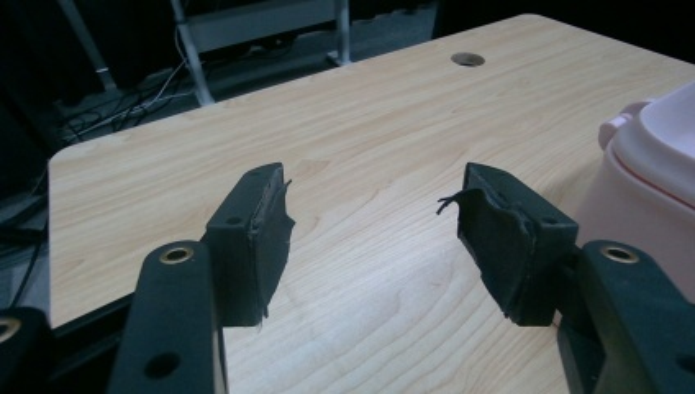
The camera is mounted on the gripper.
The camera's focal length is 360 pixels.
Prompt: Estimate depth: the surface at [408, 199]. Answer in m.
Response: The camera is separated from the surface at [408, 199] by 0.327 m.

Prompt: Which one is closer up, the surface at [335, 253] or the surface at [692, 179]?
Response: Of the surface at [335, 253] and the surface at [692, 179], the one in front from the camera's view is the surface at [692, 179].

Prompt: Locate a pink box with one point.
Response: [648, 173]

